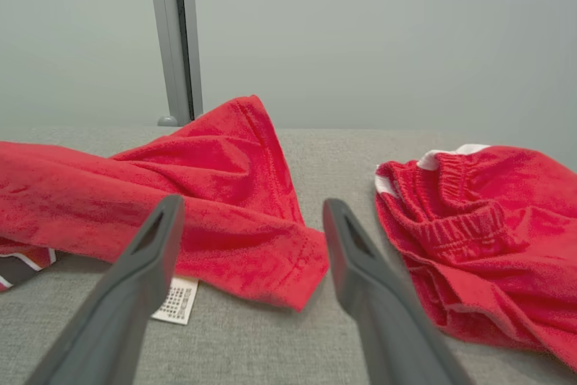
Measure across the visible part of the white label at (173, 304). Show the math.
Real size: about 2.5 cm
Endpoints: (169, 321), (181, 278)
Size in the image = sqrt((181 - 169)^2 + (321 - 278)^2) = 45 px
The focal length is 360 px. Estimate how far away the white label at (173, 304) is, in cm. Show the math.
Depth = focal length * real size / size in the image = 360 * 2.5 / 45 = 20.0 cm
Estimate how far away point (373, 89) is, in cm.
62.7
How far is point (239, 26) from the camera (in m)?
0.58
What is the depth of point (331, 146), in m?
0.35
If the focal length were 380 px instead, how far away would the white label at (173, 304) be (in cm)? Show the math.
Depth = focal length * real size / size in the image = 380 * 2.5 / 45 = 21.1 cm
